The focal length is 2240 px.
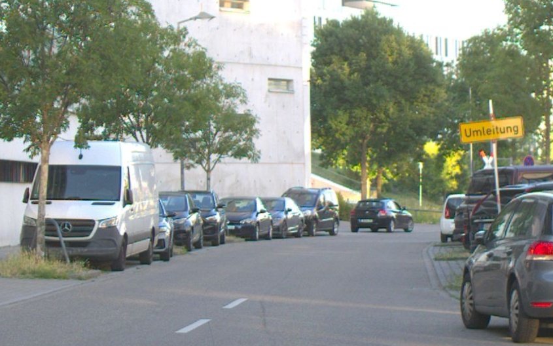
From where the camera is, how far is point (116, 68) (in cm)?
3883

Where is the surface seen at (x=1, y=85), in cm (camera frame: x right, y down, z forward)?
(-490, -156, 3986)

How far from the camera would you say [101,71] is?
3893 centimetres

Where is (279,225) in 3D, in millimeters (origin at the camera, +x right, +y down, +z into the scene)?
(84, 1697, 74020)

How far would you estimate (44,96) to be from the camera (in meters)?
39.0

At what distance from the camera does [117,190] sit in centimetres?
4495

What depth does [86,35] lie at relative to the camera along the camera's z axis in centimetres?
4053

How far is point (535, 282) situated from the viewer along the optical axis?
22.0 meters

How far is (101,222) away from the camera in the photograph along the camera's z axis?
42570 mm

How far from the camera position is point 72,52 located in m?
39.0

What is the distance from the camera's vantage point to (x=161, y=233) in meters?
45.8
